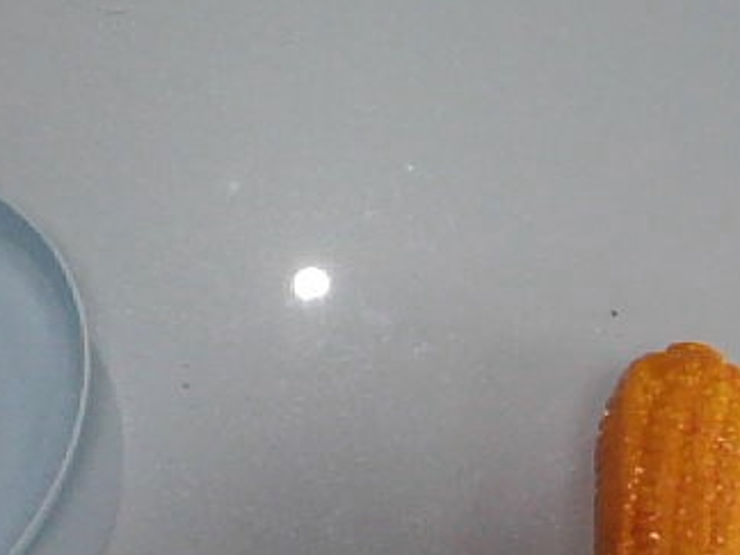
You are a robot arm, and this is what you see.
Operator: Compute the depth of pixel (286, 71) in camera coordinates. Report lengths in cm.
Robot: 43.4 cm.
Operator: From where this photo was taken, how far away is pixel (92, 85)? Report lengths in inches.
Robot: 17.2 in.
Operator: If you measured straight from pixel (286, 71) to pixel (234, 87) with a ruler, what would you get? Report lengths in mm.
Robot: 21 mm.
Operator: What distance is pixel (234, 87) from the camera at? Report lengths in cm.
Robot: 43.1 cm.
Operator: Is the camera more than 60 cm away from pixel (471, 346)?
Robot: Nope.
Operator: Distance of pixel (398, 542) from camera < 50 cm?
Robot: Yep.
